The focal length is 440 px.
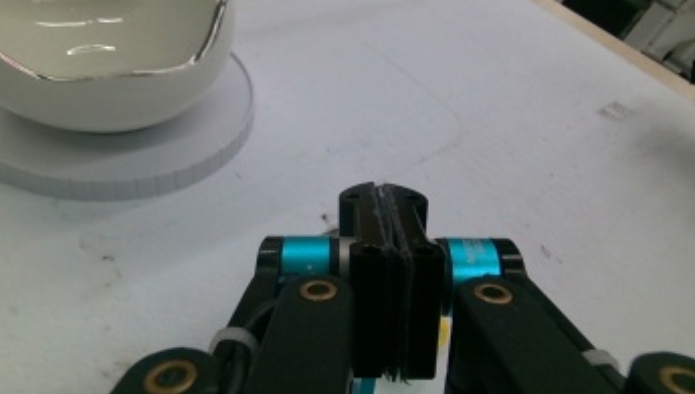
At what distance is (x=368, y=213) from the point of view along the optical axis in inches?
4.00

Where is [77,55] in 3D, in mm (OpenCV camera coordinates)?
(-156, -81, 248)

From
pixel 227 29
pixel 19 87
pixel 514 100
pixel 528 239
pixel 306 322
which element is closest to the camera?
pixel 306 322

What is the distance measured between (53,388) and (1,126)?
13.9cm

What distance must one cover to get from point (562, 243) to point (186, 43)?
0.27 meters

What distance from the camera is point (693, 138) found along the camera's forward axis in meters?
0.45

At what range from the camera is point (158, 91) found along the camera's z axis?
0.659ft

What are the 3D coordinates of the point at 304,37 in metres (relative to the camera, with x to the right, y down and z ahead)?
(-0.038, -0.138, 0.380)

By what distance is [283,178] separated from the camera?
267 mm

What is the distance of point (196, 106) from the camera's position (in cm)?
26.9

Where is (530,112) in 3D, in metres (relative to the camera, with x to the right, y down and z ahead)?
(0.163, -0.076, 0.397)

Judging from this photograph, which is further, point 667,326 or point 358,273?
point 667,326

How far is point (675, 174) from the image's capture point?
1.285 feet

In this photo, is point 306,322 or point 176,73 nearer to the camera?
point 306,322

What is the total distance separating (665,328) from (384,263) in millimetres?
273

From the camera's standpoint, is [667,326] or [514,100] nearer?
[667,326]

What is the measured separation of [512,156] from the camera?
1.130ft

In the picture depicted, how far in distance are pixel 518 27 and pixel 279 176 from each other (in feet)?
1.30

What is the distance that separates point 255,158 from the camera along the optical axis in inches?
10.67

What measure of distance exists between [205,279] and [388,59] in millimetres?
265

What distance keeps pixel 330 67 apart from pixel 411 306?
1.003ft

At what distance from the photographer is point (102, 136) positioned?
0.765 ft

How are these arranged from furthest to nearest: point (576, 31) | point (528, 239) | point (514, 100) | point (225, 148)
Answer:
point (576, 31), point (514, 100), point (528, 239), point (225, 148)
